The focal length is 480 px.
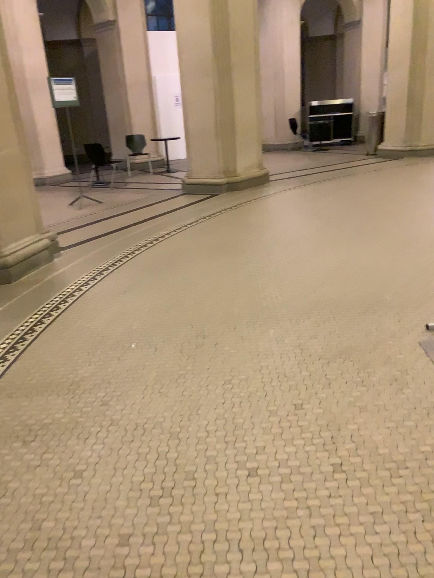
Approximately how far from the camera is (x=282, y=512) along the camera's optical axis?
162 centimetres

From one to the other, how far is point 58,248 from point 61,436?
3.20m

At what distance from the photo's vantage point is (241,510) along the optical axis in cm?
164

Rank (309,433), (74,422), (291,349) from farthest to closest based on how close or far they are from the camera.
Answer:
(291,349) → (74,422) → (309,433)

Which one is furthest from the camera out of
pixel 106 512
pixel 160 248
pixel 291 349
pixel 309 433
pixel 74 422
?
pixel 160 248

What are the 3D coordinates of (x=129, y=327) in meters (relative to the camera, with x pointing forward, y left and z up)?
(3.10, 0.56, -0.29)

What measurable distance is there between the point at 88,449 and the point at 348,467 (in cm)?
104

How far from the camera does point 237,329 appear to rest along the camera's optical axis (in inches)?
117

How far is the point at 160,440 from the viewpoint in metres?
2.01

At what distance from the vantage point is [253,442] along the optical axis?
196 centimetres

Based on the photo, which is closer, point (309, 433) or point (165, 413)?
point (309, 433)

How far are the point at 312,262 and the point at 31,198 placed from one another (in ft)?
8.63

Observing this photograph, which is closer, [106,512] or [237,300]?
[106,512]

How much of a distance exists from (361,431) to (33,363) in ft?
5.90

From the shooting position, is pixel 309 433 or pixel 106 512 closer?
pixel 106 512

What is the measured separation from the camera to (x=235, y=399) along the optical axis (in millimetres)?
2258

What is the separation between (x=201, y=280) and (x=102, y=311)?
86 centimetres

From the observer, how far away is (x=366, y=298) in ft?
10.8

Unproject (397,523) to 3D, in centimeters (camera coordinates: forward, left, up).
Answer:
(155, -59, -78)

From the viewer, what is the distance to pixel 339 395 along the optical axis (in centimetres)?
224

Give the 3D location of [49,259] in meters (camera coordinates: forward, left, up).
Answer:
(4.62, 1.60, 0.22)

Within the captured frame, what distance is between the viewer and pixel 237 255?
439 cm

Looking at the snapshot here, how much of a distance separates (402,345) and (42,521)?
1.96 m
